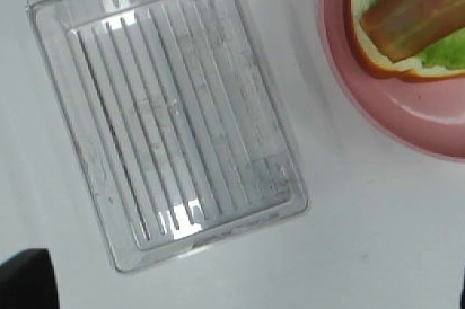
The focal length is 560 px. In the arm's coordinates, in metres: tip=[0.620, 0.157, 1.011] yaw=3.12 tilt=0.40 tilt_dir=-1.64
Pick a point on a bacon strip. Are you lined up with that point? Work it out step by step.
Bacon strip: at (411, 19)
Spot straight below the gripper: (241, 193)
Offset right in the image: about 0.112 m
Offset up in the image: about 0.120 m
Image right, in the arm's axes = (cos(yaw), sin(yaw)) = (cos(3.12), sin(3.12)) = (-1.000, 0.022)
Image up, in the arm's axes = (-sin(yaw), cos(yaw)) = (-0.022, -1.000)
Move = offset right * image right + offset up * image up = 0.112 * (-1.000, 0.022) + 0.120 * (-0.022, -1.000) = (-0.115, -0.118) m
Target = tip + move = (0.620, 0.157) + (-0.115, -0.118) = (0.505, 0.039) m
Distance to move = sqrt((-0.115)^2 + (-0.118)^2) = 0.165 m
Lined up (within 0.02 m)? 0.165 >= 0.02, so no
